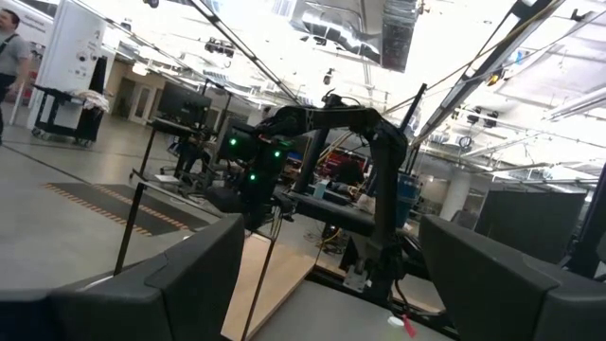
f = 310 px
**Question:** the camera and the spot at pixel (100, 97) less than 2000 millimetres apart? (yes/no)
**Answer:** No

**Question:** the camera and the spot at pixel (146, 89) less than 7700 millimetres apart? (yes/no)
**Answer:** Yes

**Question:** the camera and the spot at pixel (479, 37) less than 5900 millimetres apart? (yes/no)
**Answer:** Yes

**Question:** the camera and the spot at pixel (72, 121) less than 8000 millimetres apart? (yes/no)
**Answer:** Yes

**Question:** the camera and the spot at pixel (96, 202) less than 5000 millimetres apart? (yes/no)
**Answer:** Yes

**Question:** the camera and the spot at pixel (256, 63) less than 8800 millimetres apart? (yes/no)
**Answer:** Yes

